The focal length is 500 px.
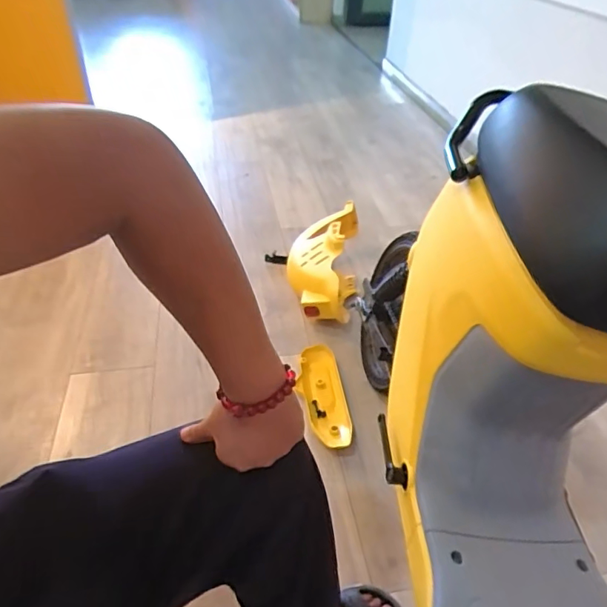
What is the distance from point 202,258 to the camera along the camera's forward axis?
0.37m

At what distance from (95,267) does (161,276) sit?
113.2 cm

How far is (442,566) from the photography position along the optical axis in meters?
0.63

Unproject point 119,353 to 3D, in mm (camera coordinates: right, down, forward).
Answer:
(-455, 124, 1246)

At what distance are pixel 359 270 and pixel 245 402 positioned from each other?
116.4 centimetres

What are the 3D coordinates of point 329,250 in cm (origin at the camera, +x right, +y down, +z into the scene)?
(7.1, -14.6, 135.7)

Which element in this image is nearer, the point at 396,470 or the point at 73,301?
the point at 396,470

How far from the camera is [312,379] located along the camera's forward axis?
3.952ft

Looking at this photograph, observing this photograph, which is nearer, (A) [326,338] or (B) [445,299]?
(B) [445,299]

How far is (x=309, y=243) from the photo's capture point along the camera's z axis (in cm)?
144.7

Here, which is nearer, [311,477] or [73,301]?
[311,477]

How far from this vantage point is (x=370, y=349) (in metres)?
1.22

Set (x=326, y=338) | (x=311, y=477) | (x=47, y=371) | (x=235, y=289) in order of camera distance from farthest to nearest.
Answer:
(x=326, y=338), (x=47, y=371), (x=311, y=477), (x=235, y=289)

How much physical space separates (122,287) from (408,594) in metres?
1.03

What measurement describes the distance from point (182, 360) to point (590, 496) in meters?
0.95

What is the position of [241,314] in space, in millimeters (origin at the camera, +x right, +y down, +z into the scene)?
(-51, 9, 413)

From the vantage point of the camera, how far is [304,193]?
184.6cm

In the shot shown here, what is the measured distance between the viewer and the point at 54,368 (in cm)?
120.8

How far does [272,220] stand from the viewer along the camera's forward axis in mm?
1738

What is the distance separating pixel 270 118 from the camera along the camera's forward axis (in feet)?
7.63

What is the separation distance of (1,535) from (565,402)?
63.6cm

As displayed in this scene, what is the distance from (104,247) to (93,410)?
443mm

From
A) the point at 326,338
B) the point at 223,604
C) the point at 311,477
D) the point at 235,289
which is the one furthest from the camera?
the point at 326,338
